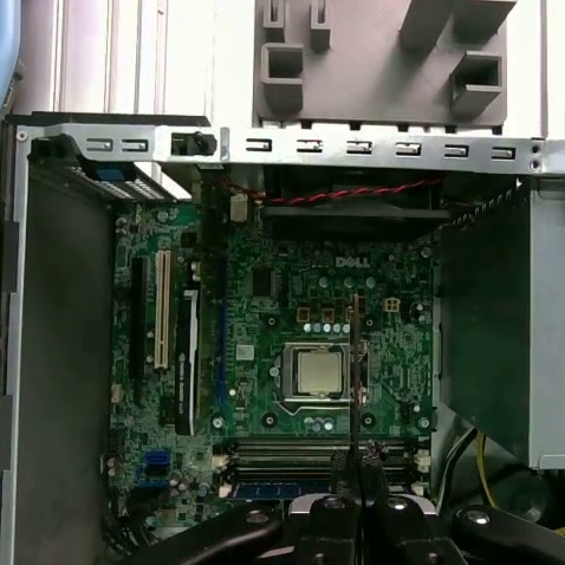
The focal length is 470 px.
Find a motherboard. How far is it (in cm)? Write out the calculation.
Position in the image: (232, 361)
Edges: (113, 365), (432, 370)
Size in the image = sqrt((432 - 113)^2 + (370 - 365)^2) = 319 px
Real size ≈ 24.3 cm
Depth = focal length * real size / size in the image = 470 * 24.3 / 319 = 35.8 cm
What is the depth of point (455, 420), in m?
0.374
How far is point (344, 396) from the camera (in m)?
0.354
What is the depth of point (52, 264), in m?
0.277
